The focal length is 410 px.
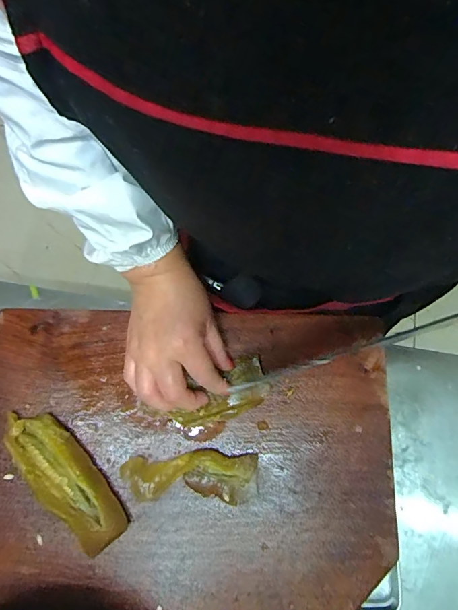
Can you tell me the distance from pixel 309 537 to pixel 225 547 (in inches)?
3.07

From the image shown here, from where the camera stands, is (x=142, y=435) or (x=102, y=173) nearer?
(x=102, y=173)

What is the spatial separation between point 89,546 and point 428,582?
32.2 cm

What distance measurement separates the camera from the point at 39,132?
279mm

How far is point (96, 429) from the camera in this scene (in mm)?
395

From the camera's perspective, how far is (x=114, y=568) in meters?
0.369

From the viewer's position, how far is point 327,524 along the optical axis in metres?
0.382

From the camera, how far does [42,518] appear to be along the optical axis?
14.75 inches

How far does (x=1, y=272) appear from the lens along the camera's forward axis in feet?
4.244

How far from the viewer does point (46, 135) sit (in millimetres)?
280

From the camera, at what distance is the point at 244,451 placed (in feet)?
1.294

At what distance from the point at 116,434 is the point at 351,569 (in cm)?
24.9

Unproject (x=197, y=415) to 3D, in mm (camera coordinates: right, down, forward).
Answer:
(-31, 107, 397)

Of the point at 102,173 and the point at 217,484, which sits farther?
the point at 217,484

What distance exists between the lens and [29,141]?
285 mm

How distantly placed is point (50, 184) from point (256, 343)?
0.767 feet

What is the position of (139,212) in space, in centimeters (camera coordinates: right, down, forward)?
(-6.7, -7.0, 30.9)

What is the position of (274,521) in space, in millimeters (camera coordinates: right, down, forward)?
(42, 201, 381)

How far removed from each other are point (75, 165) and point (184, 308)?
0.457 ft

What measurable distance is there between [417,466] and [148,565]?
27.8cm
